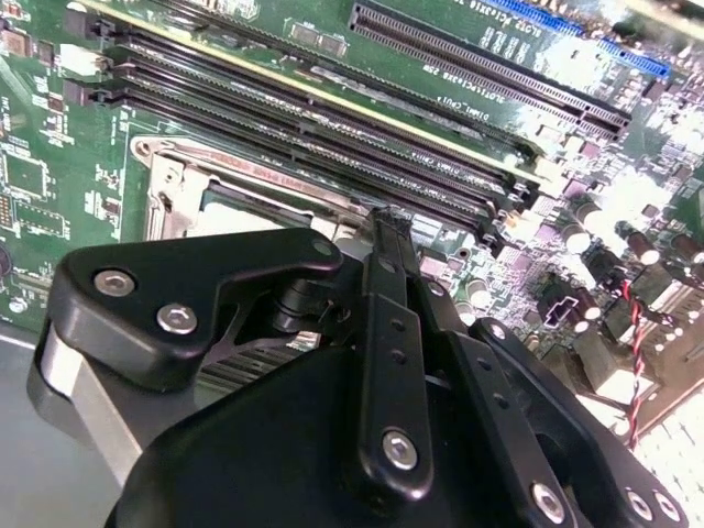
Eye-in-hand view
Between the spot at (x=355, y=409) and the spot at (x=471, y=220), the object deeper in the scene is the spot at (x=471, y=220).
The spot at (x=376, y=448) has a depth from the camera of 0.062 metres.
Of the spot at (x=589, y=134) and the spot at (x=382, y=475), the one farther from the camera is the spot at (x=589, y=134).
The segment joining the spot at (x=355, y=409) and the spot at (x=589, y=134) has a length of 0.124 metres.
Comparing how far the spot at (x=144, y=278) and the spot at (x=494, y=40) are from the camera, the farther is the spot at (x=494, y=40).
The distance from the spot at (x=494, y=40) to the spot at (x=376, y=448) is 0.121 metres.
Measured point to point, the spot at (x=382, y=475) and the spot at (x=471, y=220) are 0.113 metres apart.
